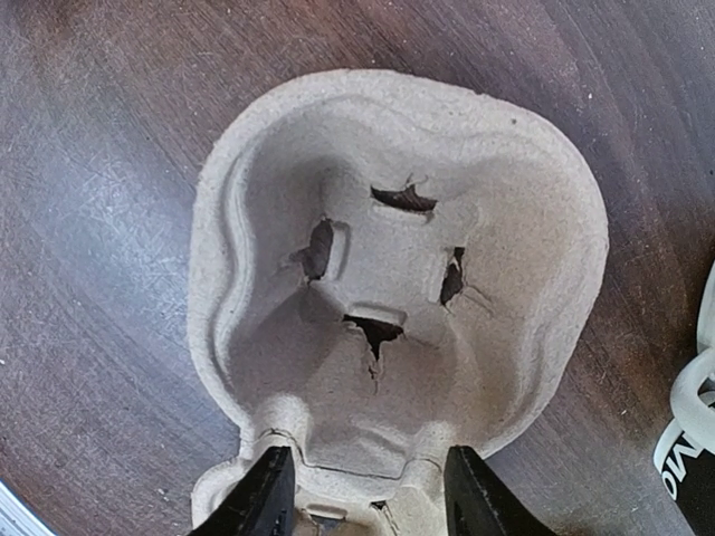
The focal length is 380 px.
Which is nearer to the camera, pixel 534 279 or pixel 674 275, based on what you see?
pixel 534 279

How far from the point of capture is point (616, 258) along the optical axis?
131mm

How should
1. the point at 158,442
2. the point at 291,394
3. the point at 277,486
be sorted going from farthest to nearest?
the point at 158,442 > the point at 291,394 > the point at 277,486

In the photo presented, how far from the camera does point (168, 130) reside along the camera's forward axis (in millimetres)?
119

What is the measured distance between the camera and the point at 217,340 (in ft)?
0.30

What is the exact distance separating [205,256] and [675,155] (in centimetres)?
18.1

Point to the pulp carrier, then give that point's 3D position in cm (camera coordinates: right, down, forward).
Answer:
[280, 370], at (-2.4, 3.1, 10.7)

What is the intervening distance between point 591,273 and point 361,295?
0.249 ft

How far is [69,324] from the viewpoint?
0.14m

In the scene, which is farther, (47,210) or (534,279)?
(47,210)

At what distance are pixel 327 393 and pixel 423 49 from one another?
0.376ft

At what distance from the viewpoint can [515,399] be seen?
0.311 feet

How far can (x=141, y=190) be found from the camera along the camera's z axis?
12.4 centimetres

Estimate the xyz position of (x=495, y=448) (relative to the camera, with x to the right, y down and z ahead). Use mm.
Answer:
(39, 53, 97)

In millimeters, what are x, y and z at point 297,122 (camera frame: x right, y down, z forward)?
(-15, -33, 83)

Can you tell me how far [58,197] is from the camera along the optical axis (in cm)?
12.4

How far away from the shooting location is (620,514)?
0.566 feet

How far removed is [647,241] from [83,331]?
0.824 feet
